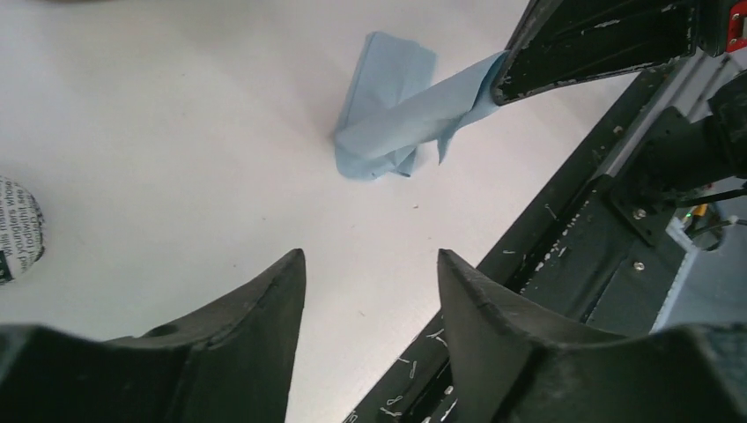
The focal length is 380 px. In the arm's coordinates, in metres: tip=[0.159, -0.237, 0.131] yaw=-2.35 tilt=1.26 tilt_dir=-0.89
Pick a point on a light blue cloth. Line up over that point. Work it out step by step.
Light blue cloth: at (397, 115)
Spot straight below the gripper: (314, 300)
Gap right in the image ≈ 0.034 m
Gap up in the image ≈ 0.108 m
Image right, in the arm's axes = (cos(yaw), sin(yaw)) = (cos(-2.35), sin(-2.35)) = (-0.703, -0.711)
Image up, in the arm's axes = (-sin(yaw), cos(yaw)) = (0.711, -0.703)
Move = gap right × image right + gap up × image up = 0.034 × (-0.703, -0.711) + 0.108 × (0.711, -0.703) = (0.053, -0.100) m
Target = tip + move = (0.159, -0.237) + (0.053, -0.100) = (0.212, -0.337) m
Length of the move = √(0.053² + (-0.100)²) = 0.113 m
Lined up already (within 0.02 m)? 0.113 ≥ 0.02, so no
